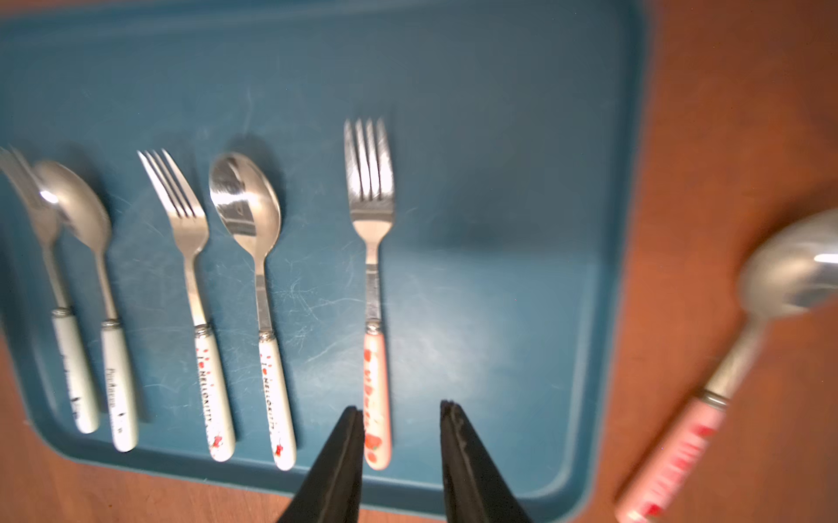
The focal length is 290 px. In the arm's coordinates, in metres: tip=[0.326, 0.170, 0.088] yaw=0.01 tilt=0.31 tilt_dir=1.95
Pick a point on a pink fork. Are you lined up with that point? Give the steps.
Pink fork: at (372, 253)
Spot straight below the gripper: (422, 329)
Offset right in the picture ≈ -0.029 m
Offset up in the picture ≈ 0.040 m
Picture right, in the arm's axes = (cos(yaw), sin(yaw)) = (cos(0.01), sin(0.01)) = (1.000, 0.010)
Picture up, in the arm's axes = (-sin(yaw), cos(yaw)) = (-0.010, 1.000)
Move = offset right * picture right + offset up * picture up = -0.029 * (1.000, 0.010) + 0.040 * (-0.010, 1.000) = (-0.029, 0.040) m
Target = tip + move = (0.326, 0.170) + (-0.029, 0.040) = (0.297, 0.210) m
Length of the move = sqrt((-0.029)^2 + 0.040^2) = 0.049 m
Lined up (within 0.02 m)? 0.049 >= 0.02, so no
